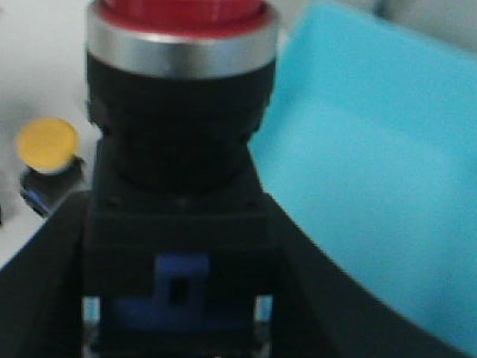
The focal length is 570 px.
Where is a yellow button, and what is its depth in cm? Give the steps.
Location: (48, 140)
Endpoints: (17, 145), (78, 145)
Apparent size = 78 - 17 = 61 px
Actual size ≈ 3.9 cm
Depth = focal length × actual size / apparent size = 570 × 3.9 / 61 = 36.4 cm
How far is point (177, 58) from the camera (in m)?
0.08
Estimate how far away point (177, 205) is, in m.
0.09
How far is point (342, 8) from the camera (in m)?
0.43
